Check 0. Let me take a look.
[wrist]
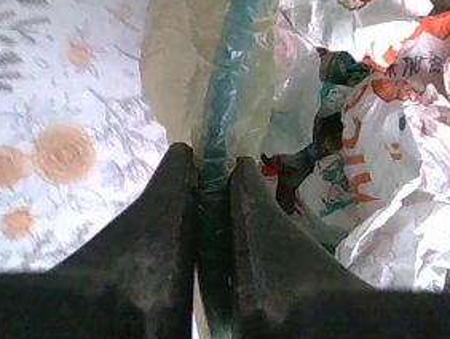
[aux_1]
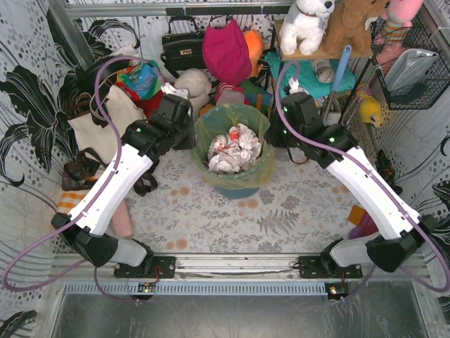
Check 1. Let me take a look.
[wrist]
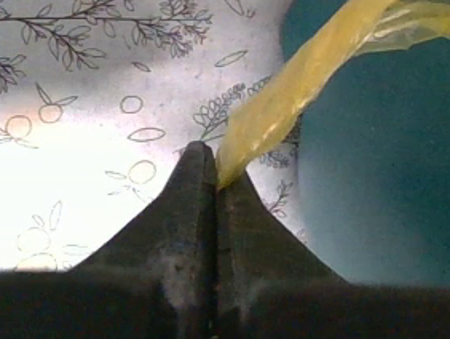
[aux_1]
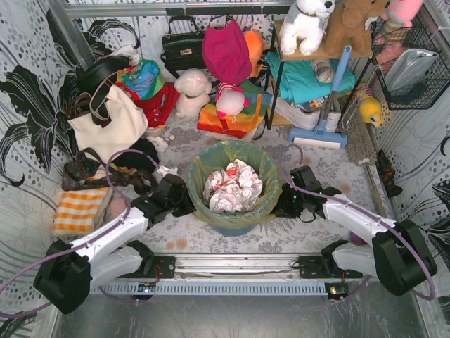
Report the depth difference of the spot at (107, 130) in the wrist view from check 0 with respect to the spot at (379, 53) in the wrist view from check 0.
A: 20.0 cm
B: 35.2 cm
A
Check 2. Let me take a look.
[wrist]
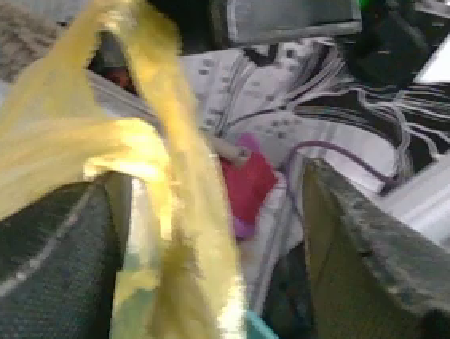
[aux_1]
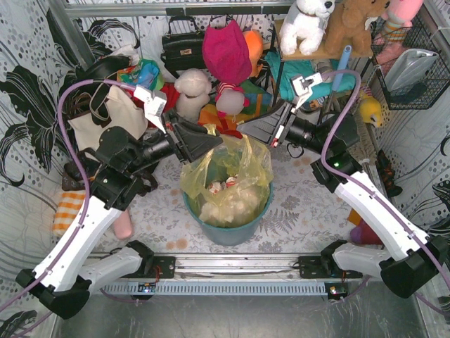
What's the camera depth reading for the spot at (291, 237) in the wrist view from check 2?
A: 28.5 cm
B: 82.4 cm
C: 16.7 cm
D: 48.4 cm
B
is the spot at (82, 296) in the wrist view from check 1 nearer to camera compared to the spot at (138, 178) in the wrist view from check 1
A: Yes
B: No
A
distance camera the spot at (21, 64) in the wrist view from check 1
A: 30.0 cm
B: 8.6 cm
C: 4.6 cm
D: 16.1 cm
D
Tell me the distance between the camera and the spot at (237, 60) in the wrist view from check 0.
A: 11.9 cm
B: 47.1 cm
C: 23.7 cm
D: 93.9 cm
A
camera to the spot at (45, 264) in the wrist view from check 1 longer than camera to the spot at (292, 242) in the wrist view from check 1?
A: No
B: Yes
B
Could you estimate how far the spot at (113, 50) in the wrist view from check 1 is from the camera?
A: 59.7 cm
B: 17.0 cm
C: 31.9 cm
B
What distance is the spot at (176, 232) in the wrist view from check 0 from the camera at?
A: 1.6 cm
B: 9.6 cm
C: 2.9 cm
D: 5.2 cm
B
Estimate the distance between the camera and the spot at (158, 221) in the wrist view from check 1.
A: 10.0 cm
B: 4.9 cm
A
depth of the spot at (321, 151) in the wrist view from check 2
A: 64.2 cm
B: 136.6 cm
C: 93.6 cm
C
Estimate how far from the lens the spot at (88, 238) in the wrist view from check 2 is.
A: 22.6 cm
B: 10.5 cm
B
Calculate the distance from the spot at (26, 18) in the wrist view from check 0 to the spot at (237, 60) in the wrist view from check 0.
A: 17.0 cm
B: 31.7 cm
B
